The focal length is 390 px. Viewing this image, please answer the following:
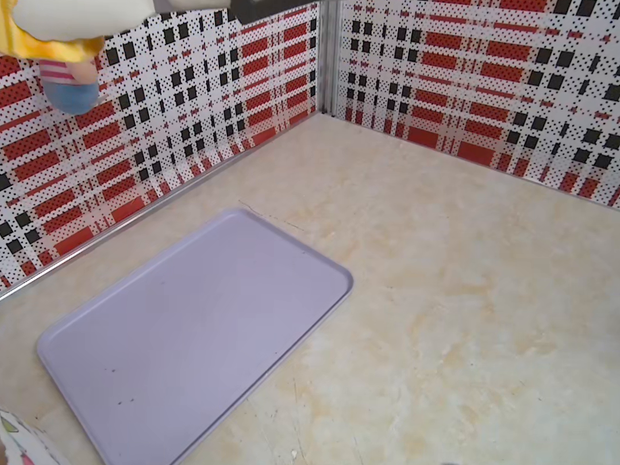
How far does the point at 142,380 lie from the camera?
428 mm

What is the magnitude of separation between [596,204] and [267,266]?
1.921 feet

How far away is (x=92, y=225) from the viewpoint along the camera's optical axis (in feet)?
2.178

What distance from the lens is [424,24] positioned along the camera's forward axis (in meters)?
0.826

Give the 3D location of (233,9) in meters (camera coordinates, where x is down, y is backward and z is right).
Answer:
(-0.139, -0.267, -0.054)

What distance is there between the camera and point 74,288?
1.764 feet

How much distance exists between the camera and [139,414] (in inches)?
15.63

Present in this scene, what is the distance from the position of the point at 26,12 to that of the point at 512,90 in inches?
30.13

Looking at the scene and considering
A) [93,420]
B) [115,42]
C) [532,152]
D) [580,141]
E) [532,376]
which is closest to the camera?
[93,420]

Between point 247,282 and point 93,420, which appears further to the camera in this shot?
point 247,282

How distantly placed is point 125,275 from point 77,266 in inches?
3.62

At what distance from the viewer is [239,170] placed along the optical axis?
785 millimetres

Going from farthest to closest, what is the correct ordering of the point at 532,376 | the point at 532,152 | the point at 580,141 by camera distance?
1. the point at 532,152
2. the point at 580,141
3. the point at 532,376

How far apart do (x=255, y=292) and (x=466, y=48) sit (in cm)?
58.6

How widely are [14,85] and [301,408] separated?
1.796ft

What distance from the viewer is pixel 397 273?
579 mm

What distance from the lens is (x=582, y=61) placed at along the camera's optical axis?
70.0 centimetres

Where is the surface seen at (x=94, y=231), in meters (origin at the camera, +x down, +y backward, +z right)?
(-0.002, -0.672, -0.406)

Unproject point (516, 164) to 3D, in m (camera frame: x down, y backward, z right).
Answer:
(-0.114, -0.828, 0.379)

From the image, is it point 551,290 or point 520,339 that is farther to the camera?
point 551,290

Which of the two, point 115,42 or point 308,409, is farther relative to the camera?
point 115,42

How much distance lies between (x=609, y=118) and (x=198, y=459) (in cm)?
76.2

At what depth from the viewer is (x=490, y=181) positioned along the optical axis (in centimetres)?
75.5
